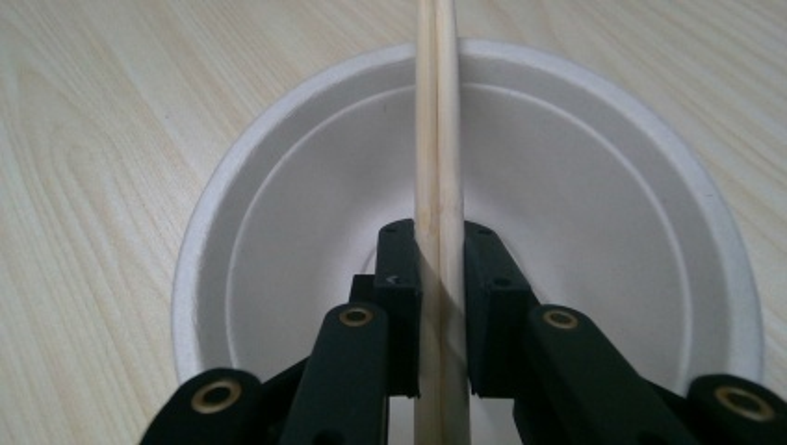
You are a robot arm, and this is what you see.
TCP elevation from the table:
0.028 meters
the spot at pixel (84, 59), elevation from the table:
0.000 meters
